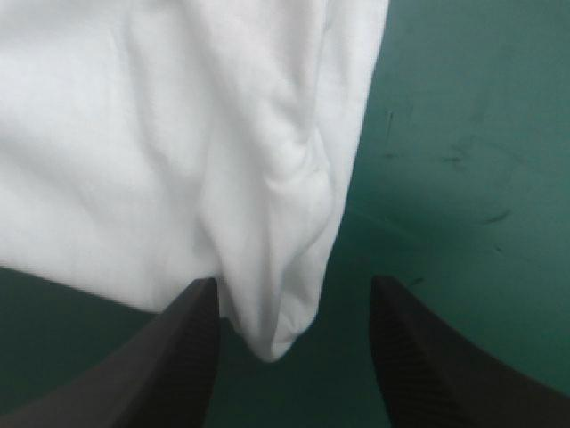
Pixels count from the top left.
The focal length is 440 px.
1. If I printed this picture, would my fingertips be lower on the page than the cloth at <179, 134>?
Yes.
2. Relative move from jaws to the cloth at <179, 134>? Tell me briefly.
Head 35 millimetres to the left, 41 millimetres up and 35 millimetres forward.
